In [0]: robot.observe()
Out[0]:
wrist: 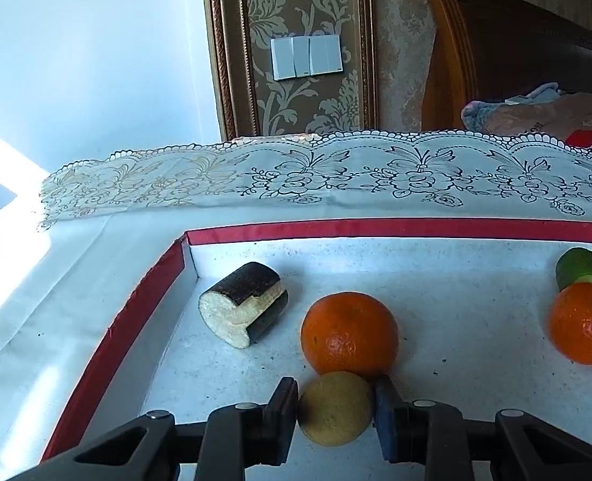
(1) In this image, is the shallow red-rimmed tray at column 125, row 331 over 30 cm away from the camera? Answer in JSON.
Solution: {"result": false}
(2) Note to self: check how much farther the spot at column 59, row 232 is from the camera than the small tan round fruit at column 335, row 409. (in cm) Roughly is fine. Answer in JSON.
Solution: {"result_cm": 23}
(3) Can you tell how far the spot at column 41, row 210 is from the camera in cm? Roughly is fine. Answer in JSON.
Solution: {"result_cm": 44}
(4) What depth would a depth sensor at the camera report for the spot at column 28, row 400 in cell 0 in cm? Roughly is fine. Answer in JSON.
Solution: {"result_cm": 18}
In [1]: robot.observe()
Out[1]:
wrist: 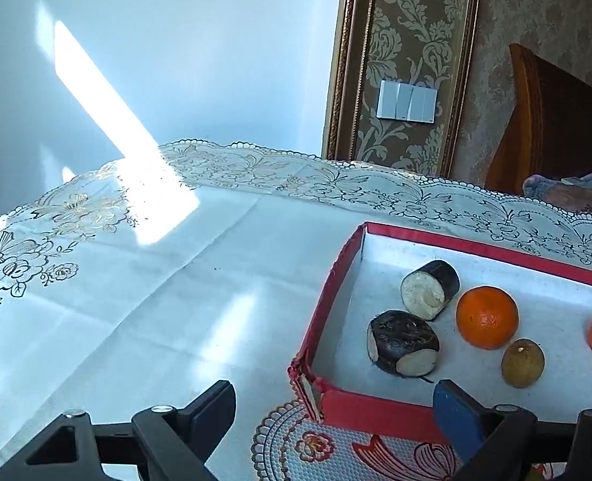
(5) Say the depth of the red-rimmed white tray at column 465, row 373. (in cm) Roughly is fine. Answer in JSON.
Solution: {"result_cm": 22}
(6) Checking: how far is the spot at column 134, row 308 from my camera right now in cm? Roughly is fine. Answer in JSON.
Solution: {"result_cm": 25}
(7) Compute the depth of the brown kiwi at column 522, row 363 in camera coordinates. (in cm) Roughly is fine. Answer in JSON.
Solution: {"result_cm": 20}
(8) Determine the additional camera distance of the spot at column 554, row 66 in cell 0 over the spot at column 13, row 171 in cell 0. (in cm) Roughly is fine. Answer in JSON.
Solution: {"result_cm": 70}
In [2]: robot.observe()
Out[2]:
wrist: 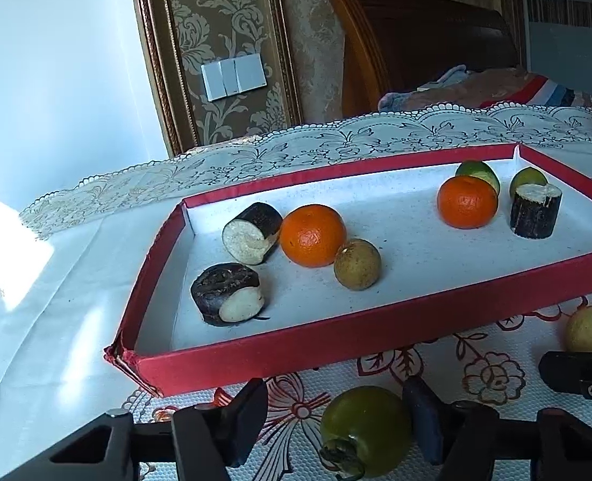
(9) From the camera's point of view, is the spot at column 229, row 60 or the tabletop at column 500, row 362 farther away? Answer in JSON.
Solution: {"result": "spot at column 229, row 60"}
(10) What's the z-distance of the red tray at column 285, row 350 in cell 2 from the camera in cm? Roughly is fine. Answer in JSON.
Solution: {"result_cm": 17}
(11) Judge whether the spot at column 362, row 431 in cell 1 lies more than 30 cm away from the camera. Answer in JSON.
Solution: {"result": false}
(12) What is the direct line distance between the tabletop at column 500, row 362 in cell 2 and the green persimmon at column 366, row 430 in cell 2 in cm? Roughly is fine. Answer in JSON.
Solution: {"result_cm": 9}
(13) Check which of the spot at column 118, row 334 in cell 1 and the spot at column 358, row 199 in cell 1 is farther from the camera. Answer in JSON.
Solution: {"result": "spot at column 358, row 199 in cell 1"}
